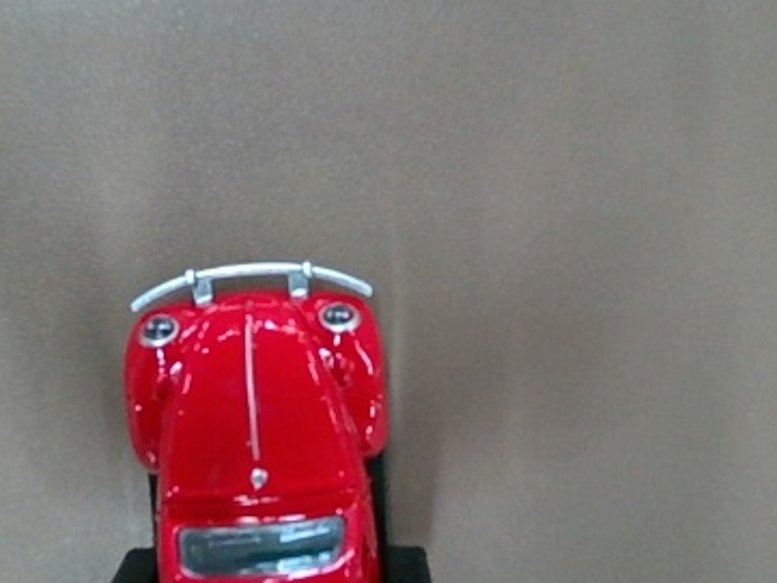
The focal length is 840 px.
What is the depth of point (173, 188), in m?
0.16
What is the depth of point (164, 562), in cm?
12.8
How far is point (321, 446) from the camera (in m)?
0.13
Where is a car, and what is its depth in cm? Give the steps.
Pixel: (259, 420)
Opposite edges: (155, 525), (377, 522)
Apparent size = sqrt((377 - 155)**2 + (525 - 522)**2) = 222 px
True size ~ 3.5 cm
Depth = focal length * true size / apparent size = 840 * 3.5 / 222 = 13.2 cm
